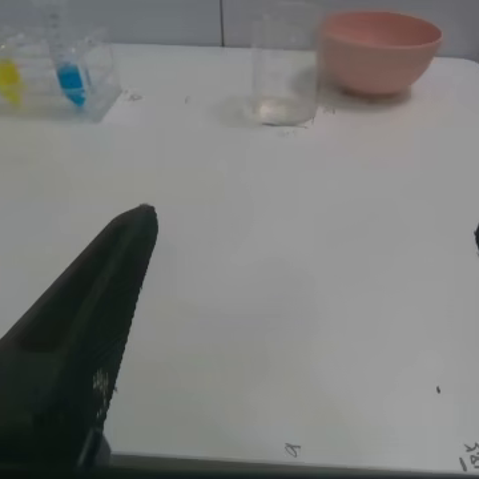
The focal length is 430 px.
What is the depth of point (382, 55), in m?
0.461
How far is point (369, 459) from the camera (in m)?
0.215
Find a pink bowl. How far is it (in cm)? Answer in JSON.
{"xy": [387, 35], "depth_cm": 56.6}
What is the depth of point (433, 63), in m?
0.632
